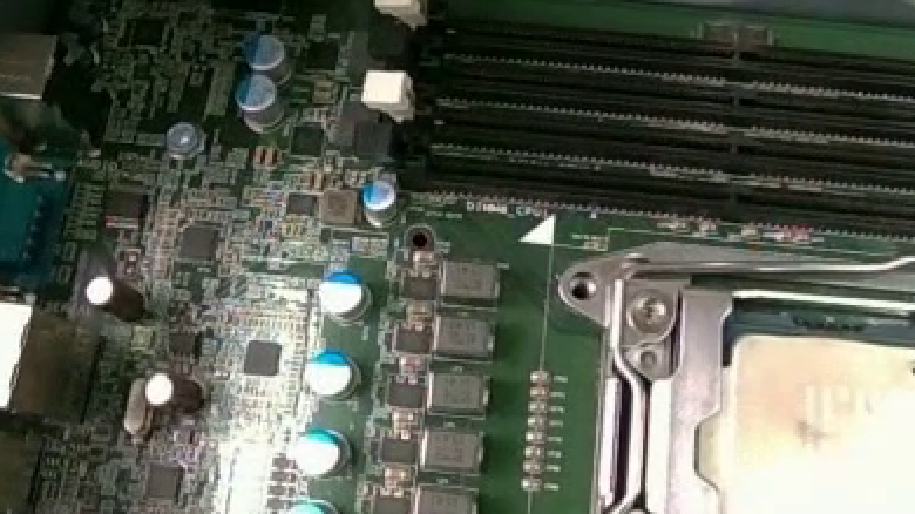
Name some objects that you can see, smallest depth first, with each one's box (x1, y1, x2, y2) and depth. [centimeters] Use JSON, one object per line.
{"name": "blue-topped capacitor", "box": [289, 427, 350, 479], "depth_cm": 16.2}
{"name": "blue-topped capacitor", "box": [303, 350, 359, 399], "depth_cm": 16.5}
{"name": "blue-topped capacitor", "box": [319, 270, 371, 324], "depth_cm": 17.0}
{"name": "blue-topped capacitor", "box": [361, 178, 401, 228], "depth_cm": 17.4}
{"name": "blue-topped capacitor", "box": [235, 75, 286, 131], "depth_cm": 18.1}
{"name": "blue-topped capacitor", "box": [242, 33, 293, 87], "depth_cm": 18.3}

